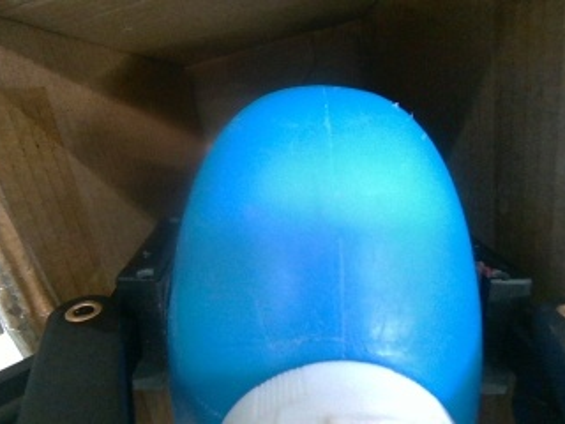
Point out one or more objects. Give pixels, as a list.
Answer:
- blue plastic bottle [323, 265]

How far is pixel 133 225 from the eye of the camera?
0.368 feet

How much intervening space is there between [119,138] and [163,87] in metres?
0.058

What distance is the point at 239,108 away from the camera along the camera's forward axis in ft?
0.694

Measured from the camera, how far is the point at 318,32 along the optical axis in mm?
199

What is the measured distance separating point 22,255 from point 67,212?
18 millimetres

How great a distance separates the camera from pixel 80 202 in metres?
0.087

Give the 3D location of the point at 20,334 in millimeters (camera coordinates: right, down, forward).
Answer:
(-43, 20, 60)

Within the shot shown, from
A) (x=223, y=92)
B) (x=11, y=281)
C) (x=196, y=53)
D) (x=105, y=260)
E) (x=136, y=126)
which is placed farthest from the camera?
(x=223, y=92)

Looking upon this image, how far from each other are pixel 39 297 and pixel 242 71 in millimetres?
169

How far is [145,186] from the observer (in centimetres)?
12.6

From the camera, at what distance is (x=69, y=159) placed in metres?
0.085

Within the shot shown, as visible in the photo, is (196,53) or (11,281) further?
(196,53)

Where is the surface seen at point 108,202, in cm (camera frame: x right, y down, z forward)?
(-4.6, -0.3, 10.0)

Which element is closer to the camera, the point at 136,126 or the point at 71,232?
the point at 71,232

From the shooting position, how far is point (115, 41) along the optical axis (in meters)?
0.108

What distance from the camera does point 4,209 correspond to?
0.206ft

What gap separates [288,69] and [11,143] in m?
0.162
